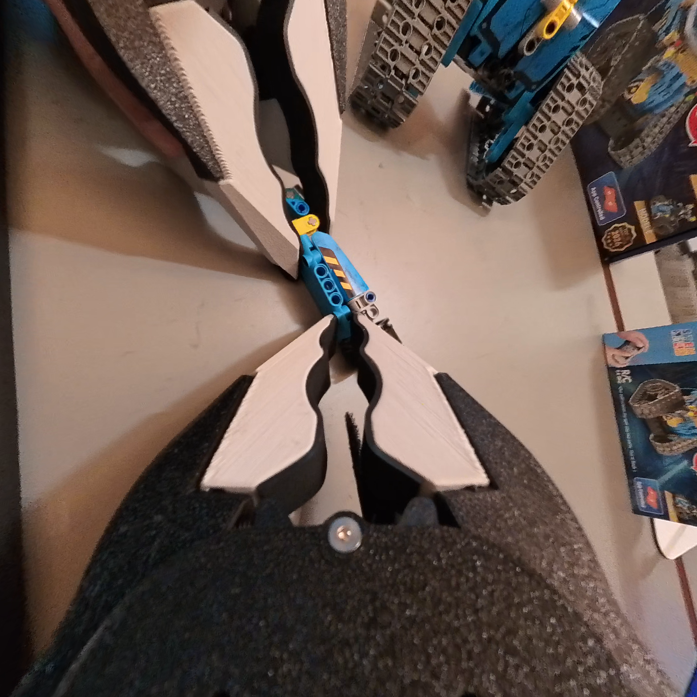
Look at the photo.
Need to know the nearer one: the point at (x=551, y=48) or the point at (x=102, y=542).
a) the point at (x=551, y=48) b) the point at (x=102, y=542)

b)

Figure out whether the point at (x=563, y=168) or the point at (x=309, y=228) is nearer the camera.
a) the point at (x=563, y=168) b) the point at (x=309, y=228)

b)

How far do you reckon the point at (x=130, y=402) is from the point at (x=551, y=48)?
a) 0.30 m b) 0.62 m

a)

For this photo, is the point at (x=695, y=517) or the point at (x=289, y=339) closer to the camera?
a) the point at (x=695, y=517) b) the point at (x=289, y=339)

b)

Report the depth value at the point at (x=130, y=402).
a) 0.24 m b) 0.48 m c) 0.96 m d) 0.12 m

d)

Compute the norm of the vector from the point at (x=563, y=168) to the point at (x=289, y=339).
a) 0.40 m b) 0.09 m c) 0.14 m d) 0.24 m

a)

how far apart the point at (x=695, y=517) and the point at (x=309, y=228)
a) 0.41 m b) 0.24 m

a)

